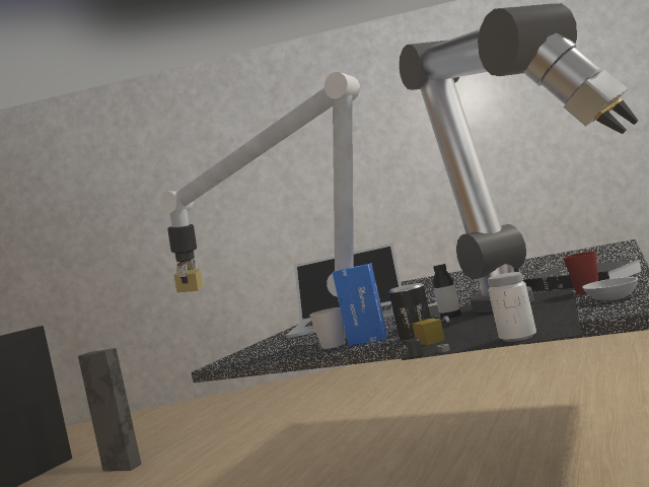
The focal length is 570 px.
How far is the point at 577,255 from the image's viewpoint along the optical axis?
1326 mm

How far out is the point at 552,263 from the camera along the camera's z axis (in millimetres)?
2032

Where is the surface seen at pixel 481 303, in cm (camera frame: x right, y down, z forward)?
(35.7, 13.7, 130.2)

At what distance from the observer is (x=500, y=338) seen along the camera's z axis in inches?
38.99

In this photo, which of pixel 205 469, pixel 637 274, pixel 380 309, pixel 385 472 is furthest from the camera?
pixel 205 469

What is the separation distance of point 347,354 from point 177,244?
655 millimetres

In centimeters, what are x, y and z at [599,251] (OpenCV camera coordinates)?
(100.2, 2.8, 208.0)

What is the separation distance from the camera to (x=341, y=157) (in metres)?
1.364

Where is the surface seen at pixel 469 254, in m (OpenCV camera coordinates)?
(0.335, 0.025, 1.324)

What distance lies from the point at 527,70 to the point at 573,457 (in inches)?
61.19

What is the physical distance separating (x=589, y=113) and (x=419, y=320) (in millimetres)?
498

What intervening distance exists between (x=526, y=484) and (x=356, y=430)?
105.1 cm

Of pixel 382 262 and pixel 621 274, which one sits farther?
pixel 382 262

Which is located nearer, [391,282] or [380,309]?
[380,309]

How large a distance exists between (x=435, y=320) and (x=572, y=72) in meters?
0.503

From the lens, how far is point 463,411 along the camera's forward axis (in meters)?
2.713

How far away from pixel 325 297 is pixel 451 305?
594 millimetres

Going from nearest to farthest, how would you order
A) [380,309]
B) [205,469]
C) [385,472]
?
[380,309] → [385,472] → [205,469]

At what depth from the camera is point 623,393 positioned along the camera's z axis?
2.489 metres

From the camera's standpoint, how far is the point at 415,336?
1.137 m

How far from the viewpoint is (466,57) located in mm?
1116

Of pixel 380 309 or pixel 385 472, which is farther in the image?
pixel 385 472

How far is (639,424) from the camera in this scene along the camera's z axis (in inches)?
84.01
